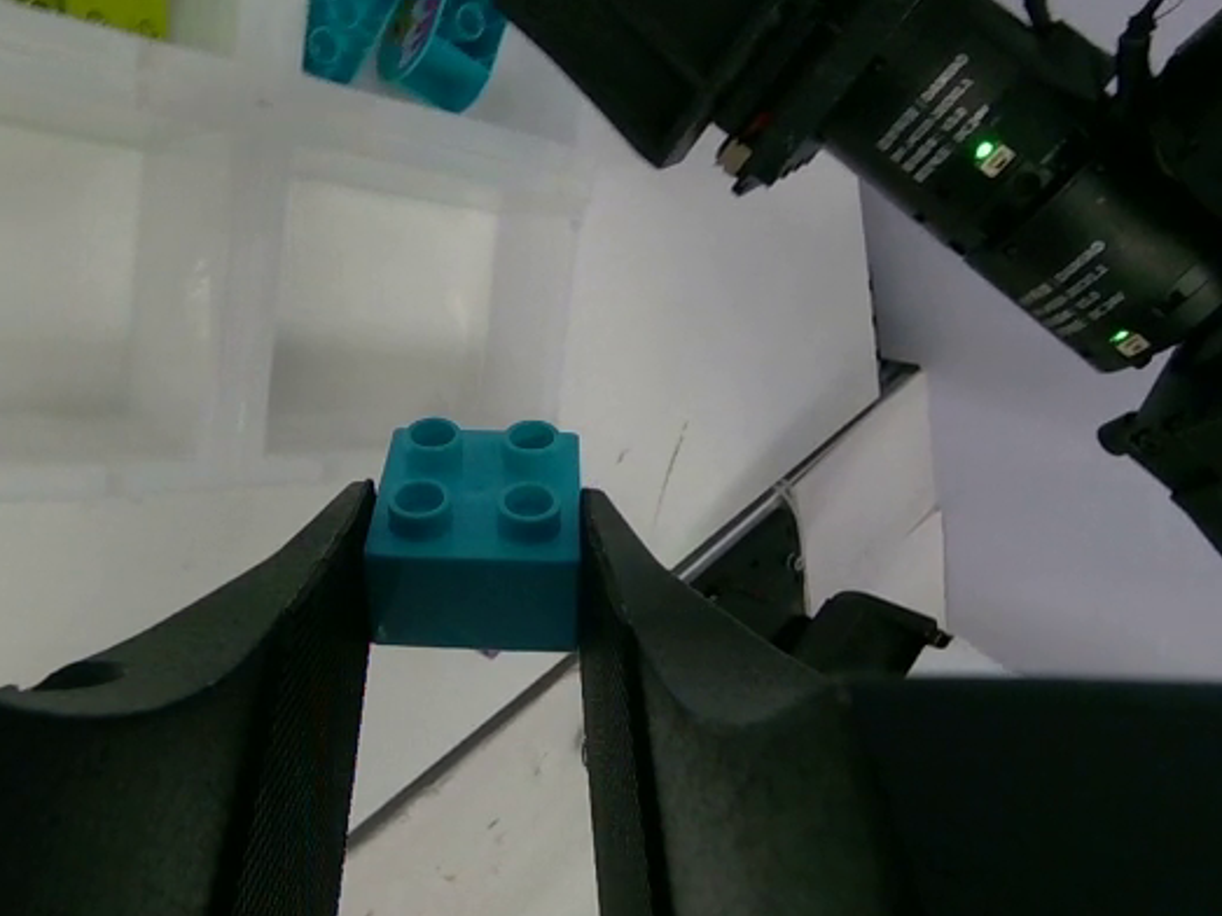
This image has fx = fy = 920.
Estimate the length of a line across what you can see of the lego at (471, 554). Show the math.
Real size ≈ 3.5 cm
Opposite edges: (469, 648), (475, 431)
Size in the image = √((475 - 469)² + (648 - 431)²) = 217 px
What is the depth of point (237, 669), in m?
0.075
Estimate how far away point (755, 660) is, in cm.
8.0
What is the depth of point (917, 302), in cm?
69.1
